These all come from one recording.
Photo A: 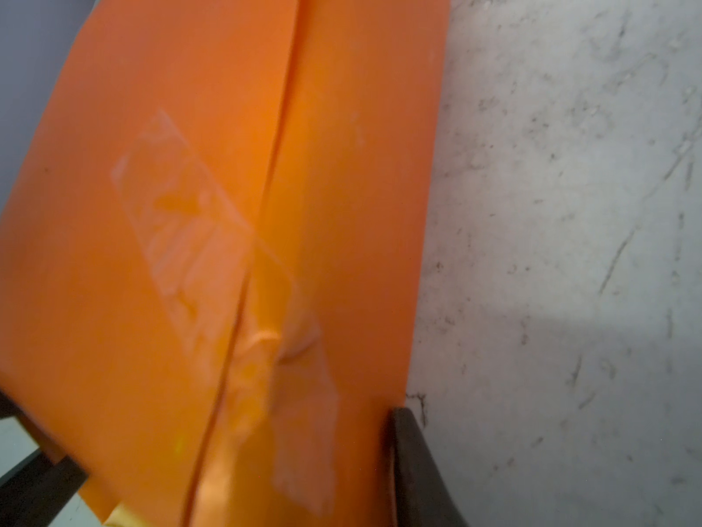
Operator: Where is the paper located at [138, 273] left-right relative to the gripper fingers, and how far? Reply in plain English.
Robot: Maybe 5.8 centimetres left.
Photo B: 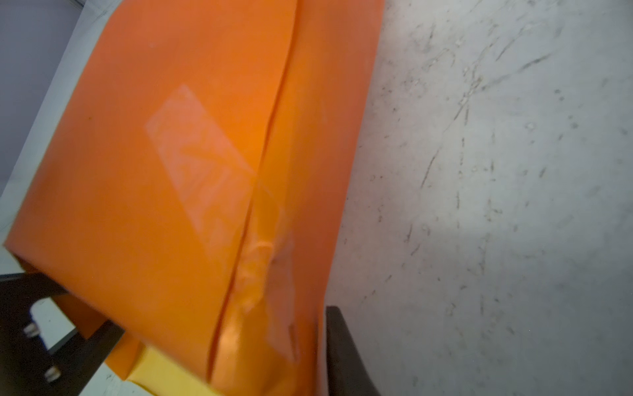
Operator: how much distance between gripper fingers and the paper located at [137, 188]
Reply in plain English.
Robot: Close to 8.4 centimetres.
